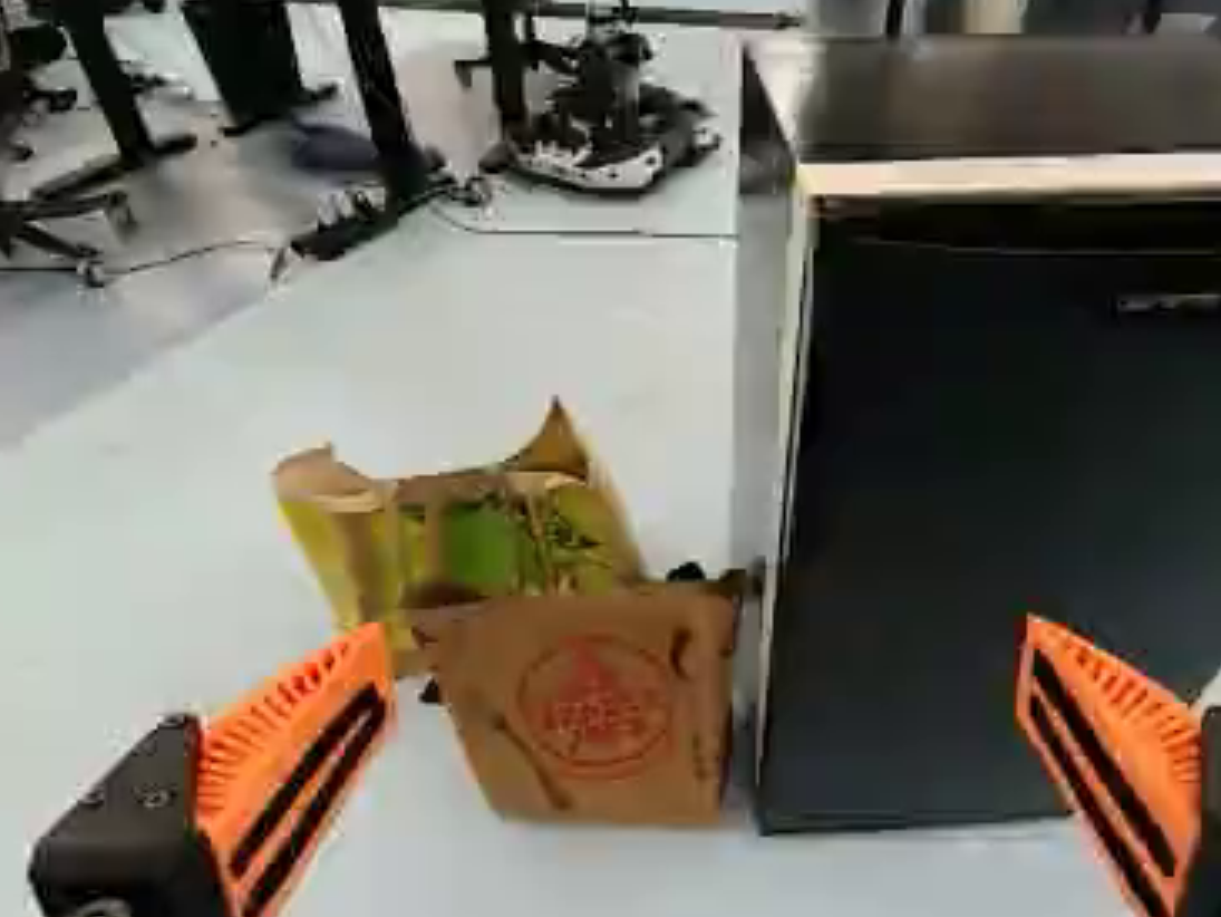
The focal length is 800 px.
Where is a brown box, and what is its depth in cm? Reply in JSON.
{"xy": [593, 704], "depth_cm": 90.5}
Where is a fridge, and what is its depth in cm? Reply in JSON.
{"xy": [1102, 503], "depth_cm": 62.5}
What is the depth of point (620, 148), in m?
2.428
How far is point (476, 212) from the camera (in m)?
2.399
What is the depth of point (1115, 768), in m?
0.137
